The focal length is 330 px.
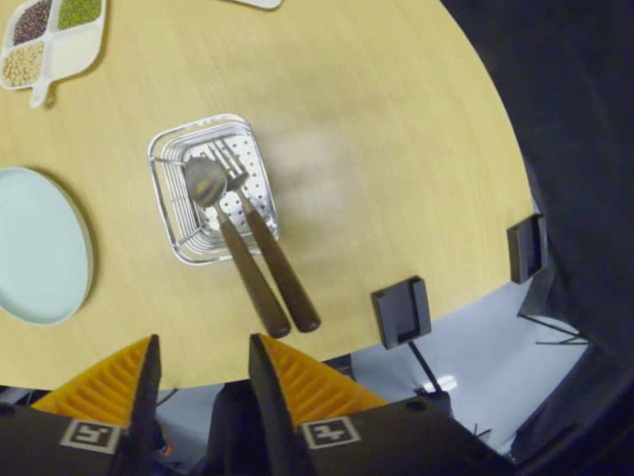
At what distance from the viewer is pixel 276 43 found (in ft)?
0.904

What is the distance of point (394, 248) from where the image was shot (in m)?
0.327

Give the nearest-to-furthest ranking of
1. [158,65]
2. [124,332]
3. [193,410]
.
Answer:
[158,65]
[124,332]
[193,410]

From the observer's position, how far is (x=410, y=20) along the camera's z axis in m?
0.293

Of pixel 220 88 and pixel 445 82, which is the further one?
pixel 445 82

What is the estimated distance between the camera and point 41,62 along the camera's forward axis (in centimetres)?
21.7

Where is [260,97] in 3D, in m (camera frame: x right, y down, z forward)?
(-0.047, -0.152, 0.283)

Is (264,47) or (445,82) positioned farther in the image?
(445,82)

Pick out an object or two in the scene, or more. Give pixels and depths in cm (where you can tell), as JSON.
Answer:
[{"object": "wire cutlery holder", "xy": [169, 147]}, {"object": "pale green plate", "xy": [28, 244], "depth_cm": 26.5}, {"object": "table", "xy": [367, 98], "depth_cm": 29.9}]

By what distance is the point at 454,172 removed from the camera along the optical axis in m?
0.325

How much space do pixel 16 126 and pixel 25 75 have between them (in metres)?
0.075

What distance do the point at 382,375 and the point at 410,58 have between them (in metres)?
1.316

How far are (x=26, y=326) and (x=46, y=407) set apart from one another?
0.370m

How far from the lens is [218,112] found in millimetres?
279

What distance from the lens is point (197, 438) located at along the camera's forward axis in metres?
1.218

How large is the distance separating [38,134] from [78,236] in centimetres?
14.8

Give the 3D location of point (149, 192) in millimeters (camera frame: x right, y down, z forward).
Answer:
(-158, -48, 282)

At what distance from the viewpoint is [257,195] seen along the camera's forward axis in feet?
0.950
